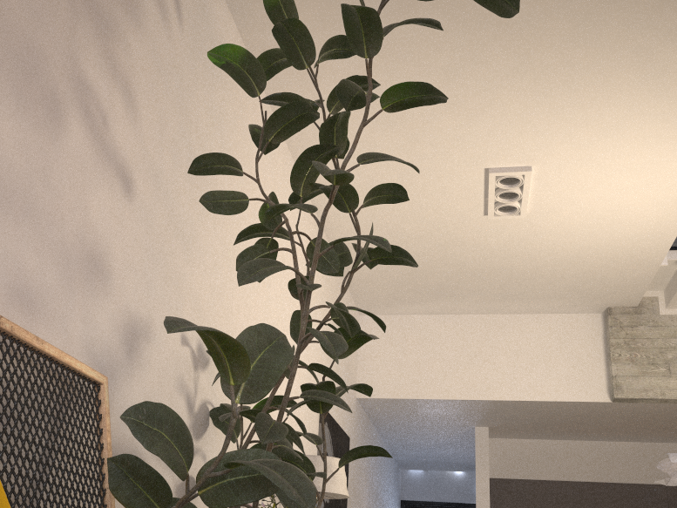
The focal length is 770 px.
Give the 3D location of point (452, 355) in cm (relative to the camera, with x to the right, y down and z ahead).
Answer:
(106, 95, 720)

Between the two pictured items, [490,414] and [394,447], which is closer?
[490,414]

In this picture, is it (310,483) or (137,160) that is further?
(137,160)

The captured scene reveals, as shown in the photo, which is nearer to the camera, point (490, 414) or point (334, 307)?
point (334, 307)

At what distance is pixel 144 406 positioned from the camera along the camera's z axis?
4.85ft

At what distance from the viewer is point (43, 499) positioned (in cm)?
167

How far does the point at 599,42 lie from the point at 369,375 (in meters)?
4.21

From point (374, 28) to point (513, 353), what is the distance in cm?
551

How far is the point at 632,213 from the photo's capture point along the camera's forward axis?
532 centimetres

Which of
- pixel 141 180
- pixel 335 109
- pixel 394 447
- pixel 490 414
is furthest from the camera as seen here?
pixel 394 447

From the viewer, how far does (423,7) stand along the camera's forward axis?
3.57m

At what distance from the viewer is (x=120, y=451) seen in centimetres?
236

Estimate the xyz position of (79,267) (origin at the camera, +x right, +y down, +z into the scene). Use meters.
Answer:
(-0.73, 0.04, 2.15)

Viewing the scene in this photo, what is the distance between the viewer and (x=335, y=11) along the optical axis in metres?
3.61

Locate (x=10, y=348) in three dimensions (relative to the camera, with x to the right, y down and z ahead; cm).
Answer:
(-73, 21, 168)

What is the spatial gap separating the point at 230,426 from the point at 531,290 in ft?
18.1

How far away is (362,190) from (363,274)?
1482 mm

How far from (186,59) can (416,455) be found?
7978 mm

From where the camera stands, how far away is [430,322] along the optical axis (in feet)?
24.2

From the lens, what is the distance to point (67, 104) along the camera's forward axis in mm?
2117

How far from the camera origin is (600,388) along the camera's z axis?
6.87 metres

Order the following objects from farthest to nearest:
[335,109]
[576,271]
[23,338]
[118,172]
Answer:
[576,271], [335,109], [118,172], [23,338]

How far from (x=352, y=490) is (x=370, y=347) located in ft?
4.42
